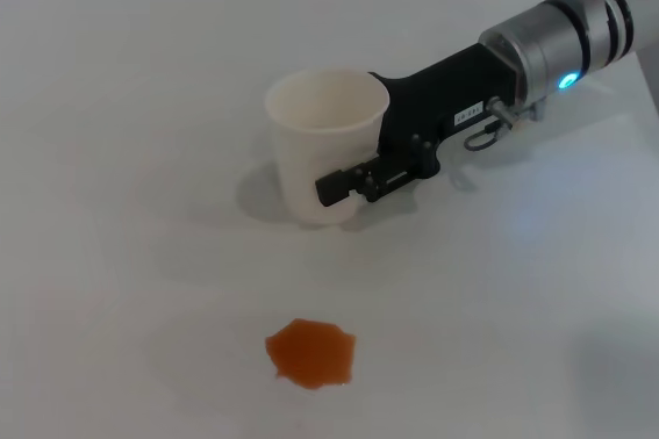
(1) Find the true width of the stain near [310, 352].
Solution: Width-wise, the stain near [310, 352] comes in at 4.8 cm.
